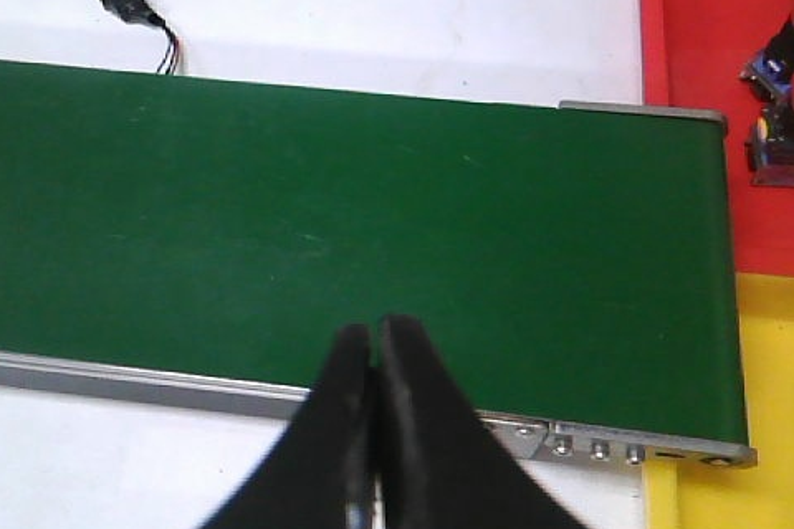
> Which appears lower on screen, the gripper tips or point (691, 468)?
point (691, 468)
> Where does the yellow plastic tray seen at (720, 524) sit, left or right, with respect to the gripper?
right
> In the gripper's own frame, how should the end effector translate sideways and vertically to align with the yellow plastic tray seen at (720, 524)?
149 mm to the right / 202 mm down
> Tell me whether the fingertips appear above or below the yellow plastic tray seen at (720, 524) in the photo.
above
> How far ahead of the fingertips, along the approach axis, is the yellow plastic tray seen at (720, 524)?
roughly 178 mm
